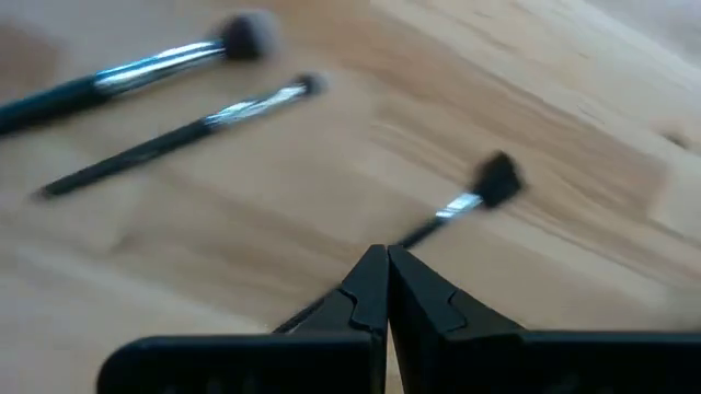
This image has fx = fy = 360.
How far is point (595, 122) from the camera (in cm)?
19.7
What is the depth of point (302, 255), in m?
0.176
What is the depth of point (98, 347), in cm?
16.4
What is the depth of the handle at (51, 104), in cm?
14.7
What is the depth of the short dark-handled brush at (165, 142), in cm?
16.3
